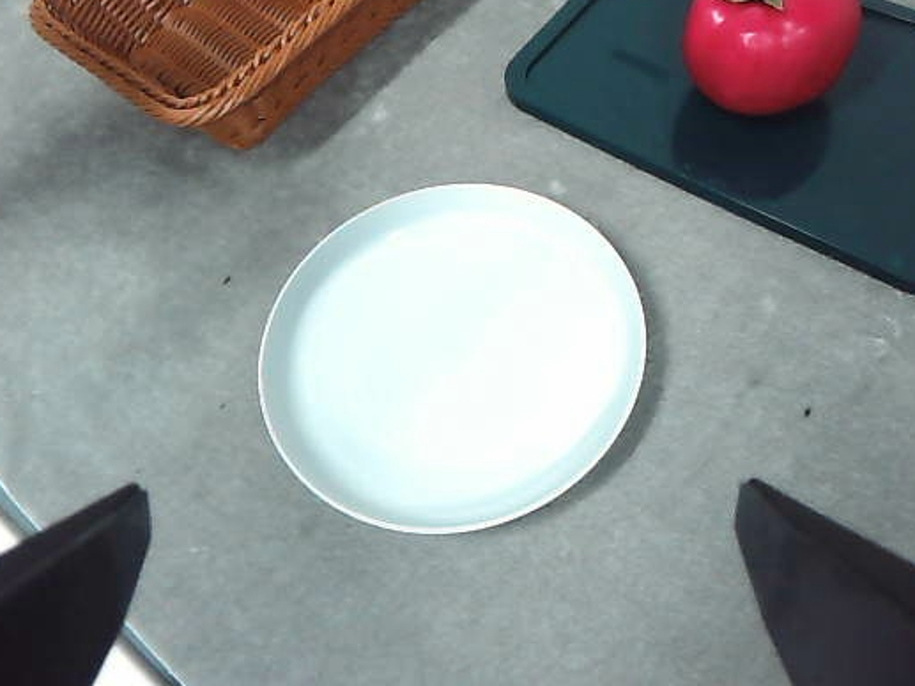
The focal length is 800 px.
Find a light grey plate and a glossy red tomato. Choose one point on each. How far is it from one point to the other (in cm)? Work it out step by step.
Light grey plate: pixel (455, 354), depth ≈ 39.0 cm
Glossy red tomato: pixel (768, 34), depth ≈ 37.5 cm
Offset across the image ≈ 21.0 cm
Depth offset = 39.0 - 37.5 = 1.5 cm
Total distance = sqrt(offset across the image^2 + depth offset^2) = sqrt(21.0^2 + 1.5^2) = 21.1 cm
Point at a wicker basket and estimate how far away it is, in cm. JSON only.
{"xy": [261, 18], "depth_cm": 53.4}
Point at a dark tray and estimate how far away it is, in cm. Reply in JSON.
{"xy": [907, 160], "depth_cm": 39.6}
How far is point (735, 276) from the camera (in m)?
0.388
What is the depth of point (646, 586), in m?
0.326
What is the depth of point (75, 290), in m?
0.461
